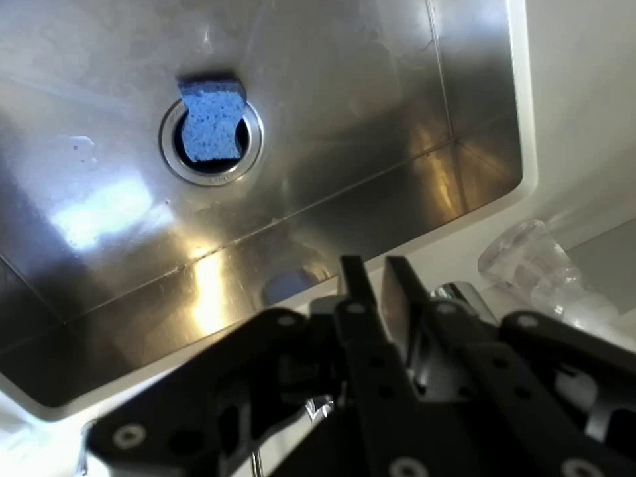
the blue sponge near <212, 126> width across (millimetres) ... 64
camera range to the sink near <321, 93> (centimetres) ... 56.5
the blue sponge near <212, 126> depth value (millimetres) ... 550
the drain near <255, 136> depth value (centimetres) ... 57.5
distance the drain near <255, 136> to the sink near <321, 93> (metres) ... 0.092
